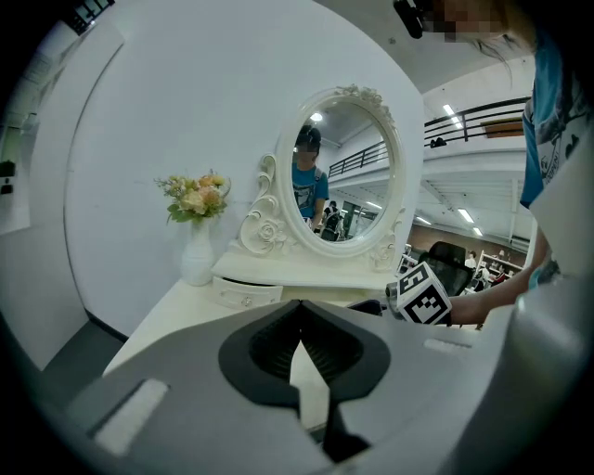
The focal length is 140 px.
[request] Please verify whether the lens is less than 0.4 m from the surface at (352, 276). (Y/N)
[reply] N
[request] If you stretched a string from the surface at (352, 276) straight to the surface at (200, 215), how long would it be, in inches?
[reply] roughly 20 in
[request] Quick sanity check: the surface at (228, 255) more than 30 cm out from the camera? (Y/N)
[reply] Y
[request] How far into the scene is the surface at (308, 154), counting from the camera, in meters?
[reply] roughly 0.44 m
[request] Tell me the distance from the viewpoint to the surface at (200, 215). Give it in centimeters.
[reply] roughly 30 cm
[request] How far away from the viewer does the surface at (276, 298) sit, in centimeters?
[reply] roughly 34 cm
